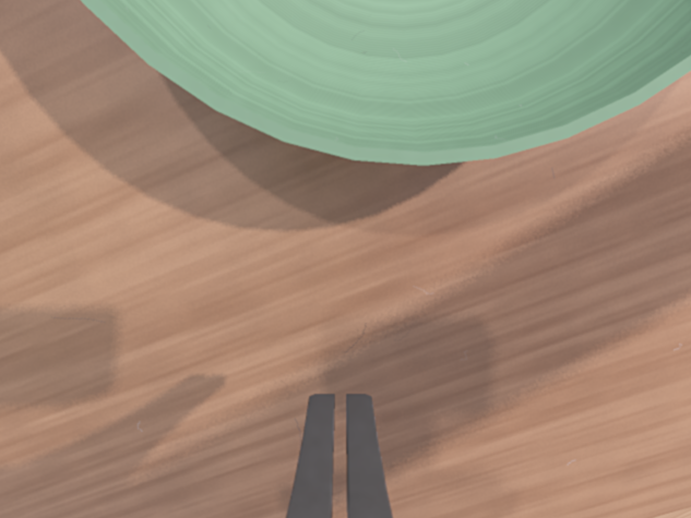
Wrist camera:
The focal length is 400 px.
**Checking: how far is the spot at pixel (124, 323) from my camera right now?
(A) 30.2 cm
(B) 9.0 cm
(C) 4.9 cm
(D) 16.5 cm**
D

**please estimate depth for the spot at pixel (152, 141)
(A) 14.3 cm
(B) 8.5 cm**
A

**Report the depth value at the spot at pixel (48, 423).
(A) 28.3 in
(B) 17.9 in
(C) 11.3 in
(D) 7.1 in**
D

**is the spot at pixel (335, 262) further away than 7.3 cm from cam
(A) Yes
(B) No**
A

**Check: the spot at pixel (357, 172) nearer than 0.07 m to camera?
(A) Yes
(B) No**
B

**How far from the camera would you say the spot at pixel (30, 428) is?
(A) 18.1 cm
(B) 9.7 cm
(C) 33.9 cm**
A

